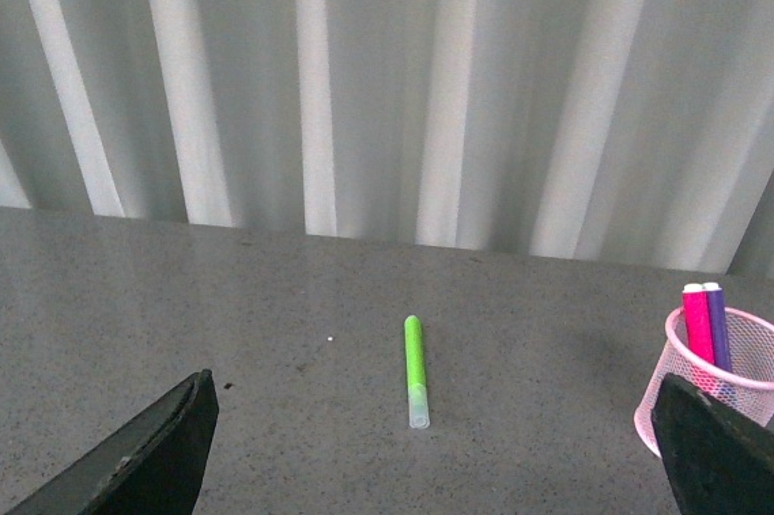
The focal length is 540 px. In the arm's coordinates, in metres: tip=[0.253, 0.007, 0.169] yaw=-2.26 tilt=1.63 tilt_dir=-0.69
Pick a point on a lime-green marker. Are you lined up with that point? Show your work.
Lime-green marker: at (418, 405)
Spot straight below the gripper: below the image
Error right in the image ≈ 0.028 m
Error up in the image ≈ 0.264 m
Image right, in the arm's axes = (cos(yaw), sin(yaw)) = (cos(-2.26), sin(-2.26)) = (-0.636, -0.772)
Image up, in the arm's axes = (-sin(yaw), cos(yaw)) = (0.772, -0.636)
Move = error right × image right + error up × image up = 0.028 × (-0.636, -0.772) + 0.264 × (0.772, -0.636) = (0.186, -0.190) m
New position = tip + move = (0.253, 0.007) + (0.186, -0.190) = (0.439, -0.183) m
Distance to move = √(0.186² + (-0.190)²) = 0.266 m
Lined up (within 0.02 m)? 0.266 ≥ 0.02, so no
